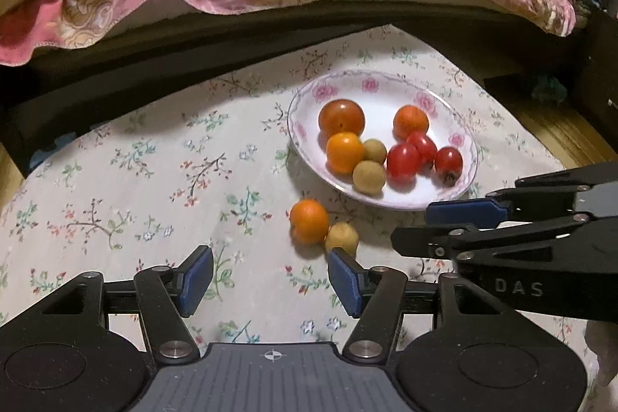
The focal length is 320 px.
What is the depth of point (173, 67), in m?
0.325
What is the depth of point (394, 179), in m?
0.254
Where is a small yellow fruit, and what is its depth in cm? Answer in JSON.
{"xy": [341, 236], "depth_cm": 21.7}
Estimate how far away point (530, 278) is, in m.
0.076
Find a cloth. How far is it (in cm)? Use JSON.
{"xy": [123, 190], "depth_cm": 26.0}
